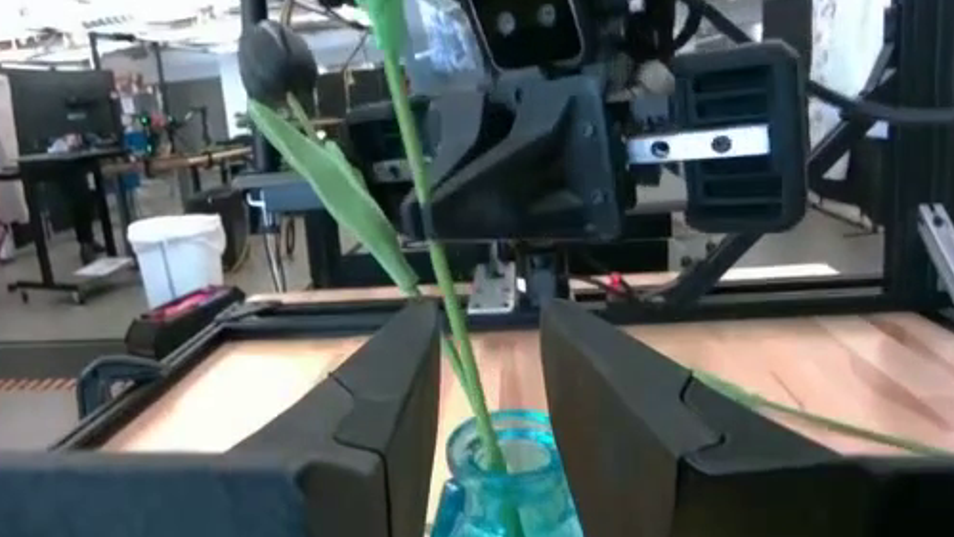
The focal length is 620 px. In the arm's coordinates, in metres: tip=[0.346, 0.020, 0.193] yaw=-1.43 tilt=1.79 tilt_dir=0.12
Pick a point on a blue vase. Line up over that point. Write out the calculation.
Blue vase: at (503, 515)
Where the gripper would land: below the image
Gap right in the image: about 0.005 m
Gap up in the image: about 0.078 m
Image right, in the arm's axes = (cos(yaw), sin(yaw)) = (cos(-1.43), sin(-1.43)) = (0.140, -0.990)
Image up, in the arm's axes = (-sin(yaw), cos(yaw)) = (0.990, 0.140)
Move = gap right * image right + gap up * image up = 0.005 * (0.140, -0.990) + 0.078 * (0.990, 0.140) = (0.078, 0.006) m
New position = tip + move = (0.346, 0.020) + (0.078, 0.006) = (0.424, 0.026) m
Length of the move = sqrt(0.078^2 + 0.006^2) = 0.078 m
Lined up before the move (within 0.02 m)? 0.078 >= 0.02, so no
